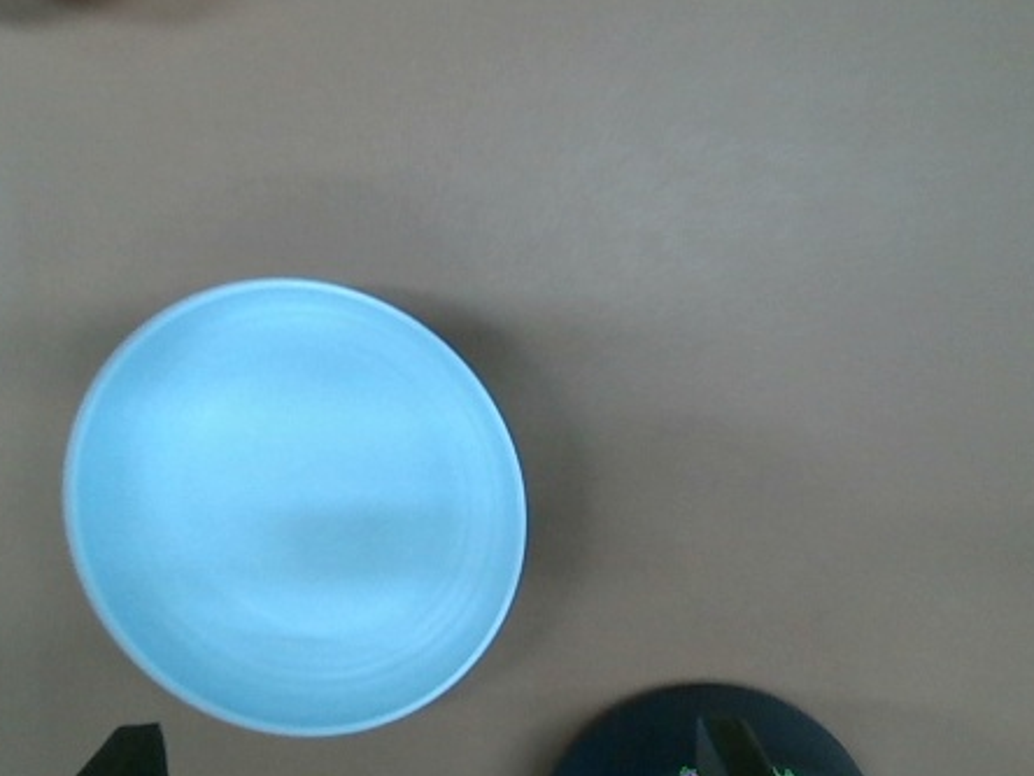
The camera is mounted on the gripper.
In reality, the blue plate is 198 mm wide.
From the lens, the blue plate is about 405 mm away.
